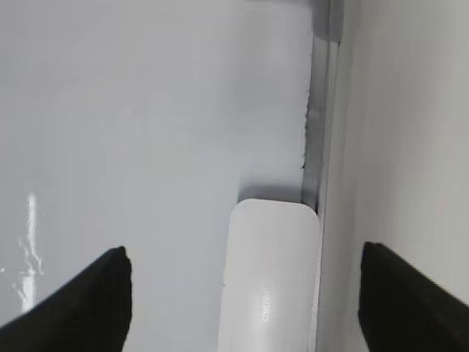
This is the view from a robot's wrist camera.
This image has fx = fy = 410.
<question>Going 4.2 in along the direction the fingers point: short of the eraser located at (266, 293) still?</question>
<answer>yes</answer>
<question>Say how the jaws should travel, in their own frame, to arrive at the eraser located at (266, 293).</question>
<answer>right: 2.0 cm, down: 12.6 cm, forward: 14.4 cm</answer>
